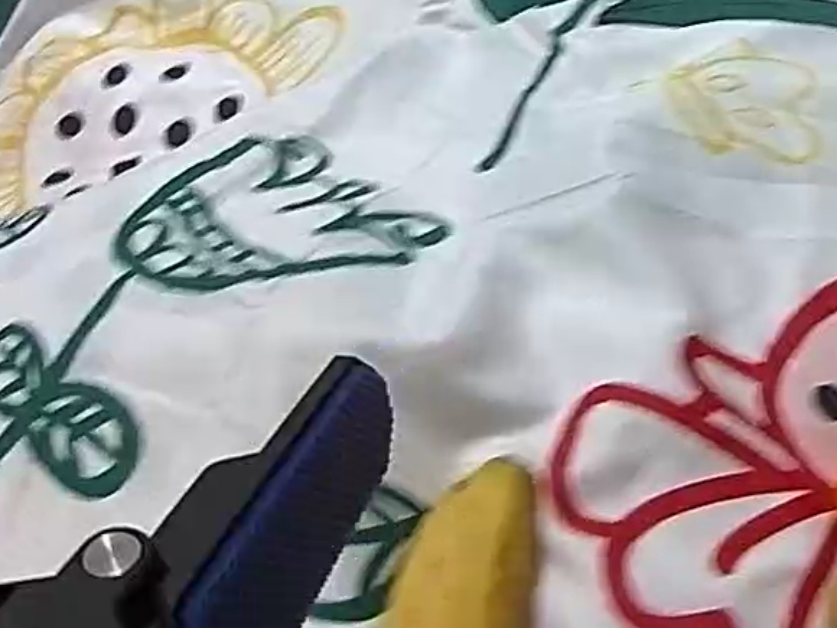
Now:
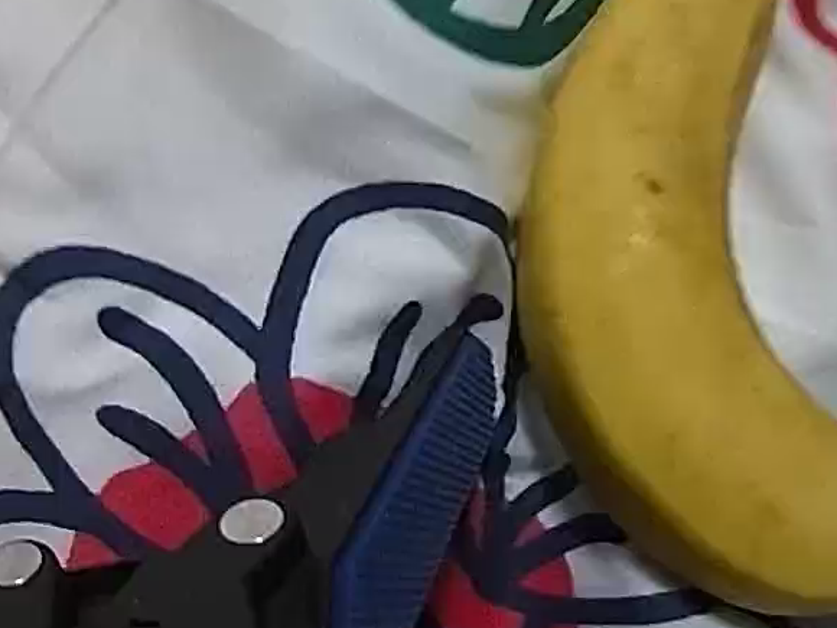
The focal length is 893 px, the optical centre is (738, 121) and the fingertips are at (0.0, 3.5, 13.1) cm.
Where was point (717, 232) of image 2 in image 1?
out of view
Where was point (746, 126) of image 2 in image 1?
[536, 608]
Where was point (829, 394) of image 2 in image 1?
out of view
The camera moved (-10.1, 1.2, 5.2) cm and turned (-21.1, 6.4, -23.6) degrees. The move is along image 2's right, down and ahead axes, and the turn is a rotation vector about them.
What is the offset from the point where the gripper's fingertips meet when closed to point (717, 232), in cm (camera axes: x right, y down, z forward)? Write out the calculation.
In image 1: out of view, so can't triangulate
Depth by eye ≈ 12.4 cm
Right of the camera = (x − centre x) × depth ÷ focal length = (717 − 738) × 12.4 ÷ 893 = -0.3 cm
Down from the camera = (y − centre y) × depth ÷ focal length = (232 − 121) × 12.4 ÷ 893 = 1.5 cm
Offset = (right, down, depth) − fingertips = (-0.3, 1.5, 12.4) − (0.0, 3.5, 13.1) = (-0.3, -2.0, -0.7) cm
Would the fingertips close on that exact spot? no
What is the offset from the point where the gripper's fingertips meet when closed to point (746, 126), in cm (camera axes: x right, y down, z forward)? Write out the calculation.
In image 1: (536, 608)
Lens distortion: too large to triangulate
Depth by eye ≈ 15.3 cm
Right of the camera = (x − centre x) × depth ÷ focal length = (746 − 738) × 15.3 ÷ 893 = 0.1 cm
Down from the camera = (y − centre y) × depth ÷ focal length = (126 − 121) × 15.3 ÷ 893 = 0.1 cm
Offset = (right, down, depth) − fingertips = (0.1, 0.1, 15.3) − (0.0, 3.5, 13.1) = (0.1, -3.4, 2.2) cm
Would the fingertips close on that exact spot? no
